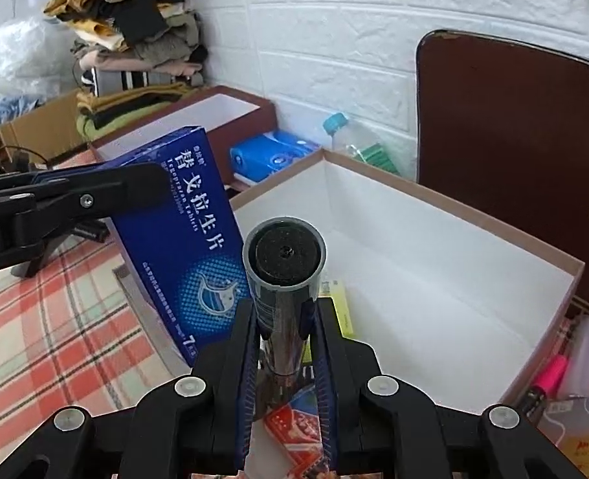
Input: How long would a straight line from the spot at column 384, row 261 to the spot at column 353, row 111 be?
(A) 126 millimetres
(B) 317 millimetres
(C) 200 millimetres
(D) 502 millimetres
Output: (C)
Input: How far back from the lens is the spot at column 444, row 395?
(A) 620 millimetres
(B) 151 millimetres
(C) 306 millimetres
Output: (C)
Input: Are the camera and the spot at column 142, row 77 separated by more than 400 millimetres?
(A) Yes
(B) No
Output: (A)
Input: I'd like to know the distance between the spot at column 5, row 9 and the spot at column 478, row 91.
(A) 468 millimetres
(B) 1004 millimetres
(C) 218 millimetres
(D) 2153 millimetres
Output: (D)
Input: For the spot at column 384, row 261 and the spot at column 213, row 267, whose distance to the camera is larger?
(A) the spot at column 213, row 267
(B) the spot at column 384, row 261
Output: (B)
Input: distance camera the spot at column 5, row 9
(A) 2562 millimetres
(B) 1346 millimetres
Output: (B)
